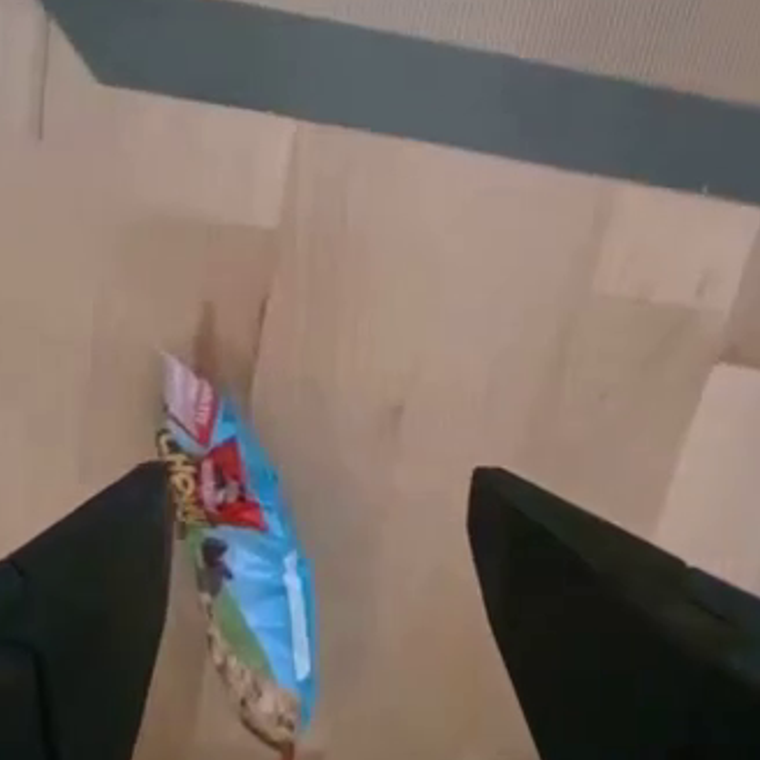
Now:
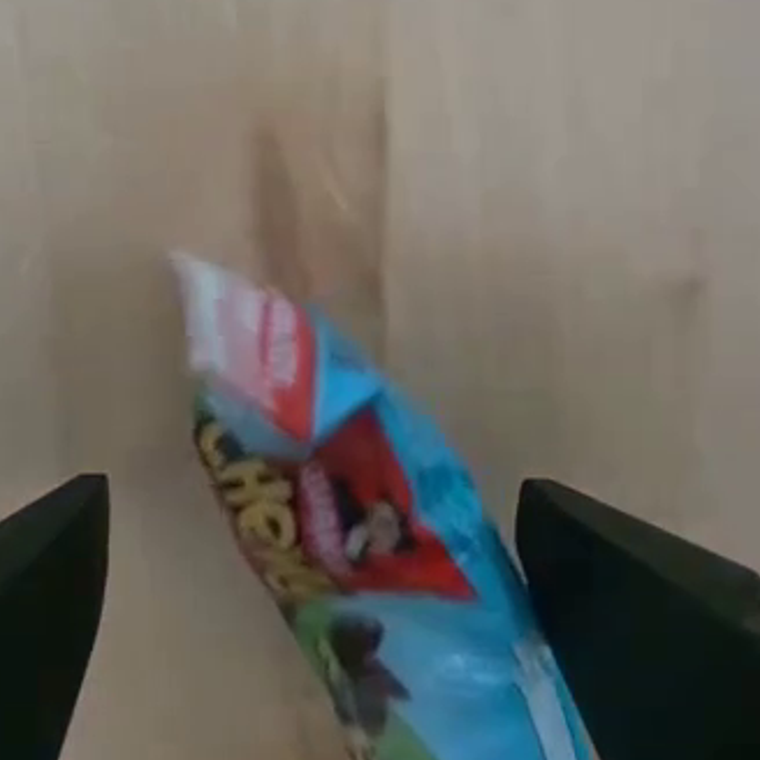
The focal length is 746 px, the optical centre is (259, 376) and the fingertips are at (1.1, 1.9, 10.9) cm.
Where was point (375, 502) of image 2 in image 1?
[230, 480]
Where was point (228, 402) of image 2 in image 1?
[175, 425]
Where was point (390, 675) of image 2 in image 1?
[226, 567]
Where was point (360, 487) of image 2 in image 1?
[225, 472]
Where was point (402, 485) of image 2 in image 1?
[243, 474]
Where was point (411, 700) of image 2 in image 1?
[233, 580]
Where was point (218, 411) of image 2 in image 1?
[170, 428]
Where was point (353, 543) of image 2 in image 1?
[219, 496]
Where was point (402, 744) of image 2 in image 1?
[224, 602]
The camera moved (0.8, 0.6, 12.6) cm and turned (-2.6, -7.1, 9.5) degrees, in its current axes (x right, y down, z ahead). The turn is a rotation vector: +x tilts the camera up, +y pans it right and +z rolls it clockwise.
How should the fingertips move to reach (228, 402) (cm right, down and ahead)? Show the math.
In image 1: (175, 425)
Lens distortion: too large to triangulate
Depth: about 10.5 cm
Right of the camera = (x - centre x) * depth / focal length = (228 - 259) * 10.5 / 746 = -0.4 cm
Down from the camera = (y - centre y) * depth / focal length = (402 - 376) * 10.5 / 746 = 0.4 cm
From the fingertips = (right, down, depth) - fingertips = (-0.4, 0.4, 10.5) - (1.1, 1.9, 10.9) = (-1.5, -1.5, -0.4) cm
If I closed now, would that point be between the fingertips? maybe
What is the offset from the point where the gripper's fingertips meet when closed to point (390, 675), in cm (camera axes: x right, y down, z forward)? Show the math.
In image 1: (226, 567)
Lens distortion: small
Without the rotation = (226, 567) rotated by (2.6, 7.1, -9.5) degrees = (347, 527)
Shift in y = 527 - 675 = -148 px
Pixels from centre = 527 - 376 = 151 px
Depth = (focal length * move down - pixels from centre * move ahead) / shift = (746 * 0.6 - 151 * 12.6) / (-148) = (447.6 - 1902.6) / (-148) = -1455 / (-148) = 9.8 cm
Right of the camera = (x - centre x) * depth / focal length = (390 - 259) * 9.8 / 746 = 1.7 cm
Down from the camera = (y - centre y) * depth / focal length = (675 - 376) * 9.8 / 746 = 3.9 cm
From the fingertips = (right, down, depth) - fingertips = (1.7, 3.9, 9.8) - (1.1, 1.9, 10.9) = (0.6, 2.0, -1.1) cm
If I closed now, would that point be between the fingertips? maybe
